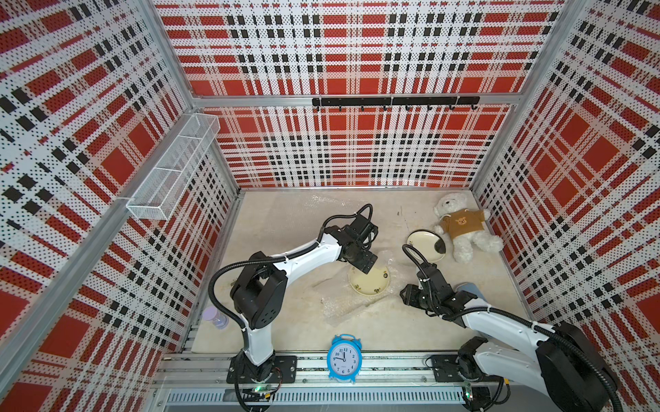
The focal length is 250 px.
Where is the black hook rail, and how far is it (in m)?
(362, 101), 0.893 m
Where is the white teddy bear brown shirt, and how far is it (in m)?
(466, 227), 0.998 m
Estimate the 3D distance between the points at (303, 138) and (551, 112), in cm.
88.0
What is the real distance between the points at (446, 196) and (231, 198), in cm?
102.1
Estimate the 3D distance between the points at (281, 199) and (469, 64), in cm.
90.9
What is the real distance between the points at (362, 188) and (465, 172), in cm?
50.5
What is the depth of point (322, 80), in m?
0.873
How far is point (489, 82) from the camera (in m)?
0.884
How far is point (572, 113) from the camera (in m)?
0.738
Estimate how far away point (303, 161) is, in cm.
117.4
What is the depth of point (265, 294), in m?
0.472
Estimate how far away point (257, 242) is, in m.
1.046
